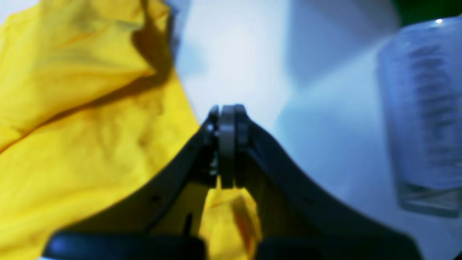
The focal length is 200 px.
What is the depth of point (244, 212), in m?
0.170
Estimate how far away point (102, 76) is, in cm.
16.5
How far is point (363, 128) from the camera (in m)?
0.181
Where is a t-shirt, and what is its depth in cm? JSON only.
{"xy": [72, 144], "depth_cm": 18.1}
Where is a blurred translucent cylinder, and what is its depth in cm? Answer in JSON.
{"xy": [422, 118], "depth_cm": 16.2}
